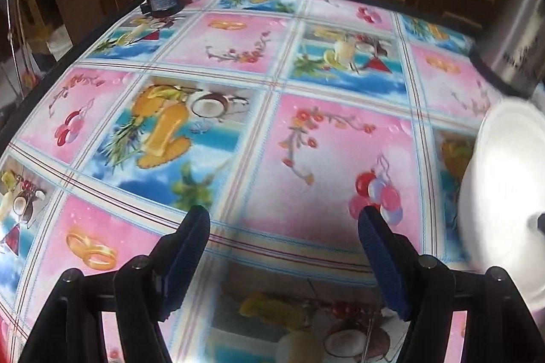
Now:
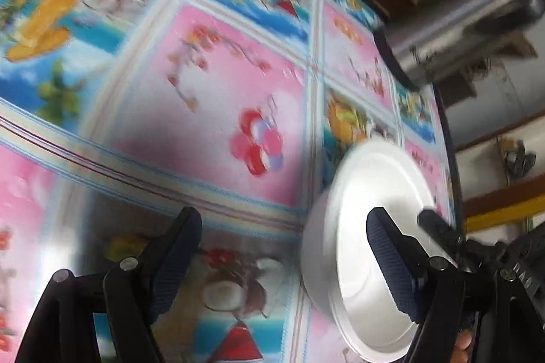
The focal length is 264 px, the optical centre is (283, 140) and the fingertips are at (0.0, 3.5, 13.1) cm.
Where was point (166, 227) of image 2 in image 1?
[293, 285]
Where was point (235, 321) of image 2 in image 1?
out of view
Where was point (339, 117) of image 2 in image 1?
[454, 156]
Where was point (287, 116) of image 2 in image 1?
[400, 169]
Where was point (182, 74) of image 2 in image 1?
[296, 155]
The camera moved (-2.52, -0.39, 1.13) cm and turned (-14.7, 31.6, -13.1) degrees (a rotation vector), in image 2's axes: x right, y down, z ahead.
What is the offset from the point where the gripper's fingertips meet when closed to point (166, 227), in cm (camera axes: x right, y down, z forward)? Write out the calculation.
Match in image 1: (293, 285)
Lens distortion: too large to triangulate
Depth ≈ 11.7 cm
Right of the camera ≈ -5.9 cm
Down from the camera ≈ 4.3 cm
From the fingertips = (right, down, depth) - fingertips = (-5.9, 4.3, 11.7) - (0.0, 3.5, 13.1) = (-5.9, 0.8, -1.4) cm
Is that point where the fingertips would close? no
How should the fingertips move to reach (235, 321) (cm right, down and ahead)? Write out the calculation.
Match in image 1: out of view, so can't triangulate
Depth ≈ 11.8 cm
Right of the camera ≈ -2.6 cm
Down from the camera ≈ 10.0 cm
From the fingertips = (right, down, depth) - fingertips = (-2.6, 10.0, 11.8) - (0.0, 3.5, 13.1) = (-2.6, 6.5, -1.3) cm
Is that point where the fingertips would close? no
